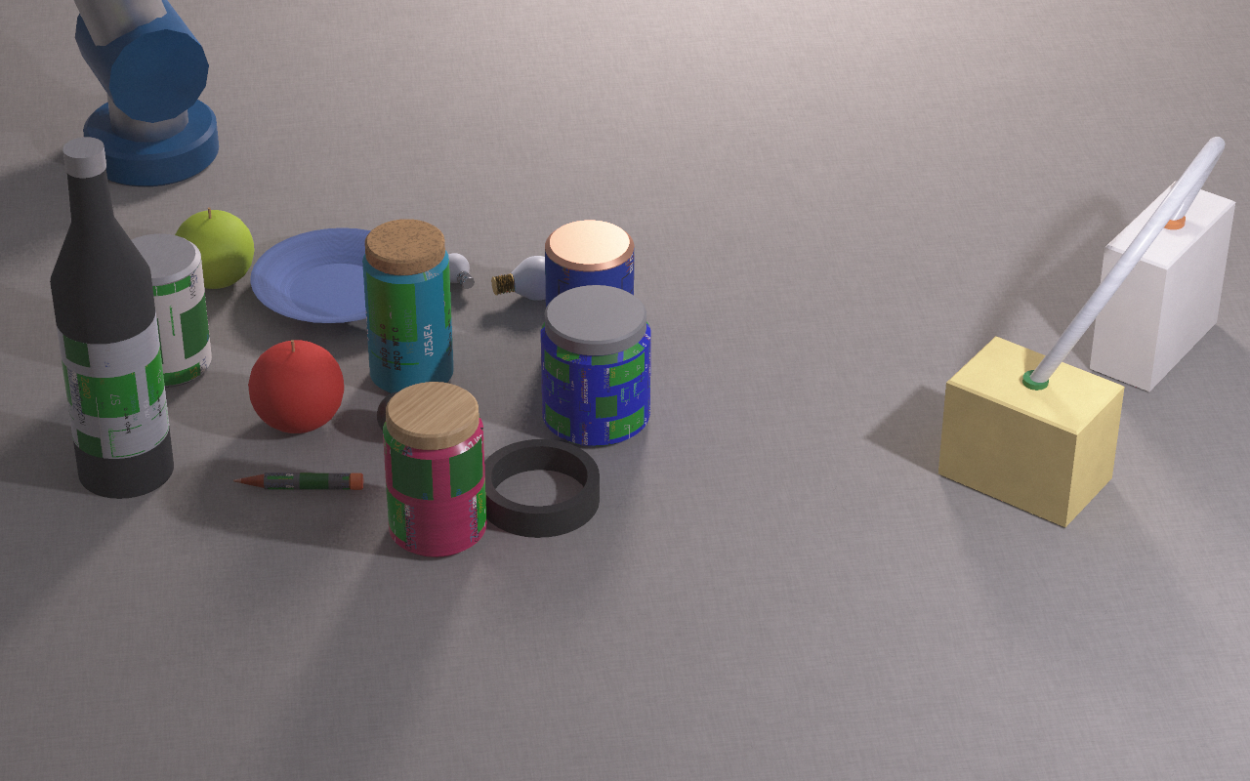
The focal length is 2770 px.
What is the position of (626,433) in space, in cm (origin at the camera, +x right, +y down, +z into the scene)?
(0.1, 3.5, 224.1)

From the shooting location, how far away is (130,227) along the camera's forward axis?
2.507 meters

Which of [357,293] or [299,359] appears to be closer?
[299,359]

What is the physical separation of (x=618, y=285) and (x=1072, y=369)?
37.9 centimetres

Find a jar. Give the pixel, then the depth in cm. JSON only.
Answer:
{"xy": [407, 305], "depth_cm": 223.9}

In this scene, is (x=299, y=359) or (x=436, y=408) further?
(x=299, y=359)

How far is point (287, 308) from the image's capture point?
7.825 ft

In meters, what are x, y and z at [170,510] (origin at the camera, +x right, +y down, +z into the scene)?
(-0.358, 0.094, 2.180)

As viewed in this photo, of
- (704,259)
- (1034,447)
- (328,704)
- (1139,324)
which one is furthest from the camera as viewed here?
(704,259)

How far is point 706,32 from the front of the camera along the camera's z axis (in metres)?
2.799

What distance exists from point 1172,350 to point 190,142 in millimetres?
913

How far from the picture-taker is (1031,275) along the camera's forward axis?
244.8 cm

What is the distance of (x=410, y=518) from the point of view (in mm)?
2110

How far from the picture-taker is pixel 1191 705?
6.570ft

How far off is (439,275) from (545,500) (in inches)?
8.08

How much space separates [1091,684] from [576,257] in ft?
1.833

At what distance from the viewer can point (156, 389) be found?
84.93 inches

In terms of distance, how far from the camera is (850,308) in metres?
2.407
